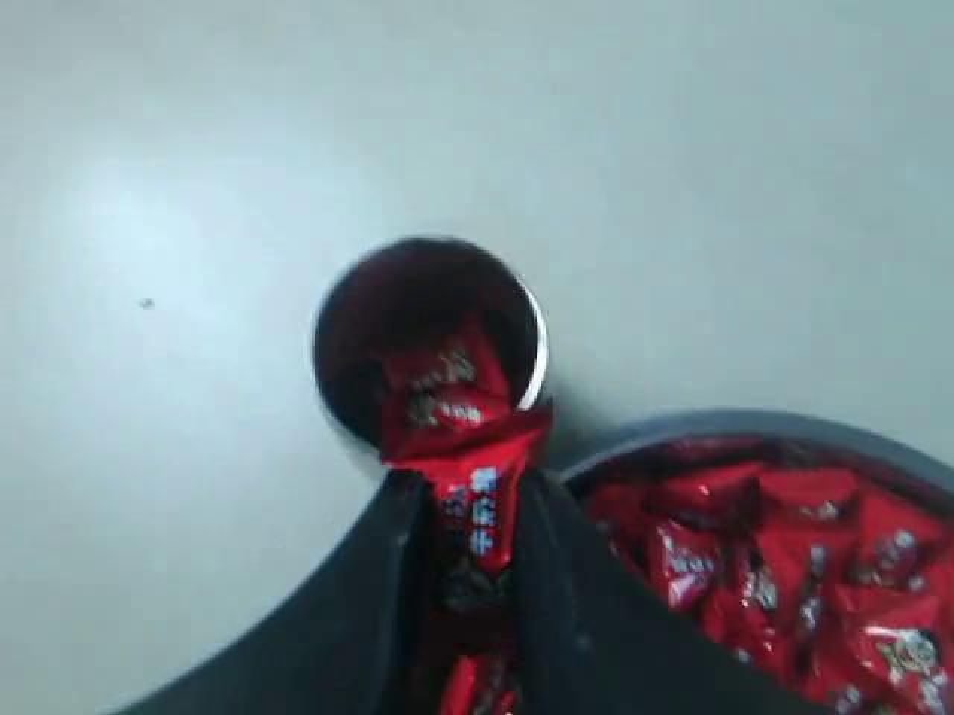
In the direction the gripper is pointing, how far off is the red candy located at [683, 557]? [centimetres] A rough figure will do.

~9cm

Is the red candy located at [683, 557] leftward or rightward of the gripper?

Right

